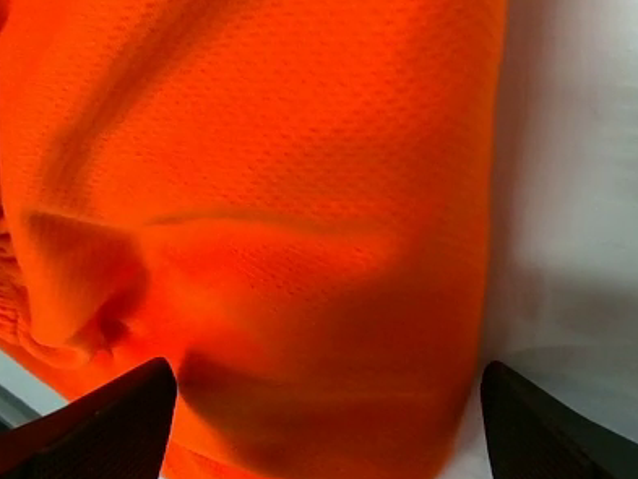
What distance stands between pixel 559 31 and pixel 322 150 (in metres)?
0.043

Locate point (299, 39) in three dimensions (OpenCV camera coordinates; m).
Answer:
(-0.003, -0.029, 0.097)

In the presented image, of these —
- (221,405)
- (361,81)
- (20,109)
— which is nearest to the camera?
(361,81)

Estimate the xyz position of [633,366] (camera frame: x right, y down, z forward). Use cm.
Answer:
(6.1, 2.4, 11.8)

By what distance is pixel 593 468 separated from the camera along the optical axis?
0.080 metres

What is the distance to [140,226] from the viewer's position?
0.456 ft

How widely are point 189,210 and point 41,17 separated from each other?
4.5cm

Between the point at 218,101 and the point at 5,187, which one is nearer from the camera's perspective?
the point at 218,101

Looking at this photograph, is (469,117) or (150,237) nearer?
(469,117)

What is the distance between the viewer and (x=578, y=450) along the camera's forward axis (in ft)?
0.284

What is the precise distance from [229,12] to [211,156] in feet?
0.083

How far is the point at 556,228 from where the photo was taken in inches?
4.65

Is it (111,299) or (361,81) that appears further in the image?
(111,299)

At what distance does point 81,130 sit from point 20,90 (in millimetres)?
16

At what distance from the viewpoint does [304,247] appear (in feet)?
0.390

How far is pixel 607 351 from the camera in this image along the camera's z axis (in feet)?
0.395

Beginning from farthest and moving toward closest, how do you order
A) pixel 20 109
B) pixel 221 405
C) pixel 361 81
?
pixel 221 405, pixel 20 109, pixel 361 81

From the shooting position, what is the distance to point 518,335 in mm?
133

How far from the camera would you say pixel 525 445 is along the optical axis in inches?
4.24

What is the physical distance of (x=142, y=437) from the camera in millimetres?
126

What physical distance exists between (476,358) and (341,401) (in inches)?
1.22

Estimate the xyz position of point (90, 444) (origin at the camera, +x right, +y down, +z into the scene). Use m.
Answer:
(-0.037, 0.033, 0.101)

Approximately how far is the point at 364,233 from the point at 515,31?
43 mm
